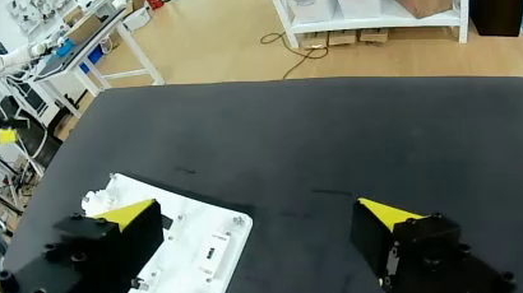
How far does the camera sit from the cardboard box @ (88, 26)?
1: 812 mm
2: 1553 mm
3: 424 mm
2
